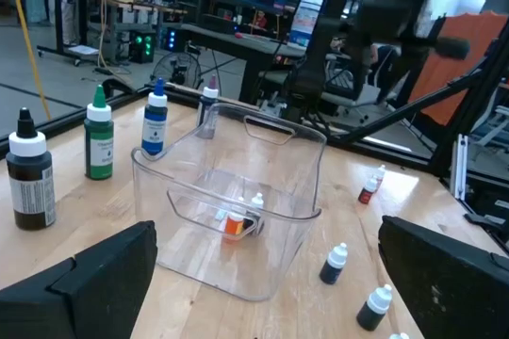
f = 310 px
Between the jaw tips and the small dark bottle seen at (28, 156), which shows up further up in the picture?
the small dark bottle seen at (28, 156)
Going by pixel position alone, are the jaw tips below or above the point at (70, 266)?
above
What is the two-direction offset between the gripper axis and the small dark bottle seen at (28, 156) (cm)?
19.0cm left / 2.1cm down
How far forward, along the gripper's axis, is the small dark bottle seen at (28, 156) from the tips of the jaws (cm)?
15.2cm
